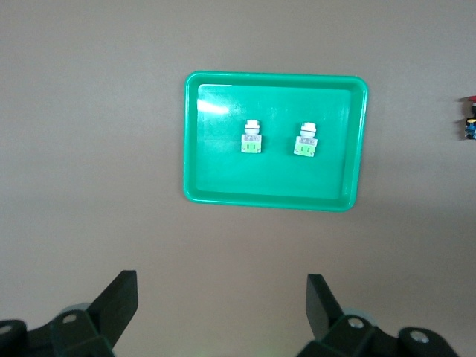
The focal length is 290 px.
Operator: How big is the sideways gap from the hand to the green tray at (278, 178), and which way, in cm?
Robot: Right 8.6 cm
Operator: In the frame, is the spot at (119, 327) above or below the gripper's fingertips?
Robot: Below
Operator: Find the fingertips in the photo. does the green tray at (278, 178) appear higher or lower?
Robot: Higher
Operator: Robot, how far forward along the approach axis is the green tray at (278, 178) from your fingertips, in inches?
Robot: 16.6 in
